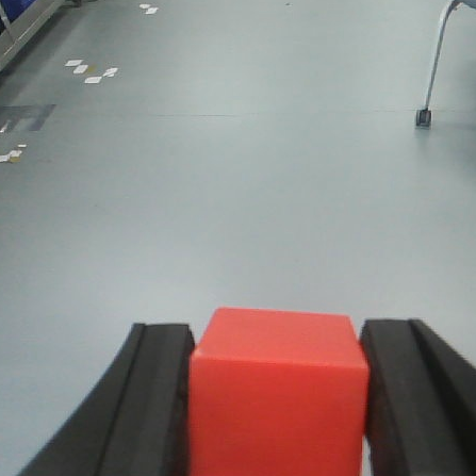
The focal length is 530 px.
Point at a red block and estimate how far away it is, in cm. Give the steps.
Location: (279, 378)
Edge pixels: (189, 398), (365, 399)
Size in pixels = √((365 − 189)² + (399 − 398)²) = 176 px
Real size ≈ 3.5 cm
Distance from the camera = focal length × real size ÷ size in pixels = 530 × 3.5 ÷ 176 = 10.5 cm
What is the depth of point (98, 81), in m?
2.136
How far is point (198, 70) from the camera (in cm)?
208.6
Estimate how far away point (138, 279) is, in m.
1.367
